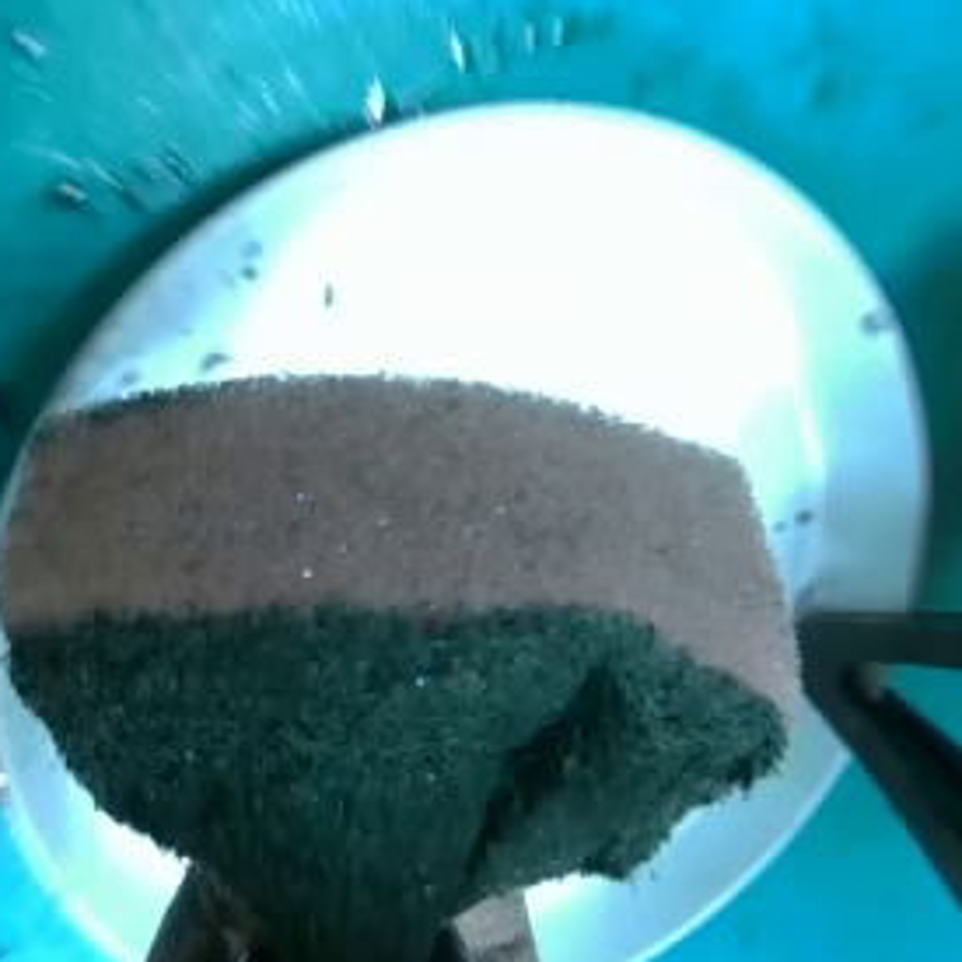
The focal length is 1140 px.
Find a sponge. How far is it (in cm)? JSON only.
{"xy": [397, 610], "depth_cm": 6.8}
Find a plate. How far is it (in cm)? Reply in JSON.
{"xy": [550, 250], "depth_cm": 20.5}
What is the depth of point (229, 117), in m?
0.183
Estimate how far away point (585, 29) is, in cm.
19.4
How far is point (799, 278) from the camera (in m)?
0.220
